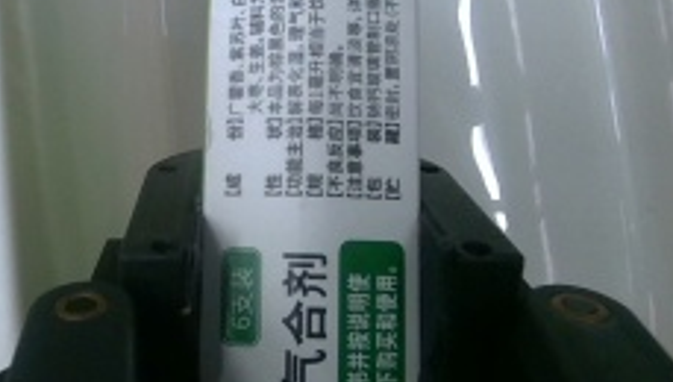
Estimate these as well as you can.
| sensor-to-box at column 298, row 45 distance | 9 centimetres |
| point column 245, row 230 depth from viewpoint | 8 centimetres |
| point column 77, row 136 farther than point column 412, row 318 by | 13 centimetres |
